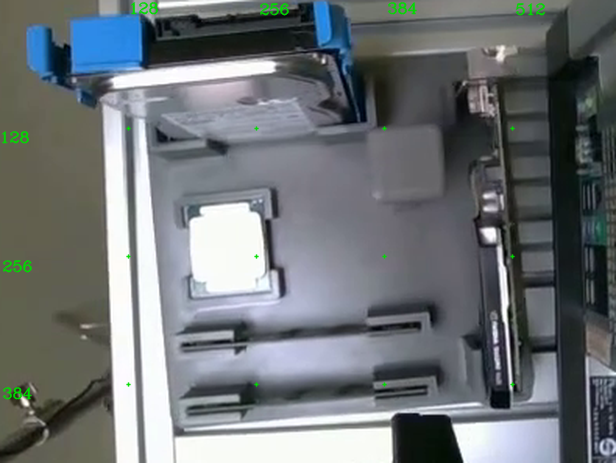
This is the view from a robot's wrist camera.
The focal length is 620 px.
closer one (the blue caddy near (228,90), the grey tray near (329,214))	the blue caddy
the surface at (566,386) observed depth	14 inches
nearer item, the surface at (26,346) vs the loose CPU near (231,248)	the loose CPU near (231,248)
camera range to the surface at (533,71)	14 inches
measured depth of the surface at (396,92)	14 inches
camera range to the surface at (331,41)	8 inches
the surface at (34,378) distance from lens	52 inches
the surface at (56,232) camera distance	52 inches
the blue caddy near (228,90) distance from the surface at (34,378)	49 inches
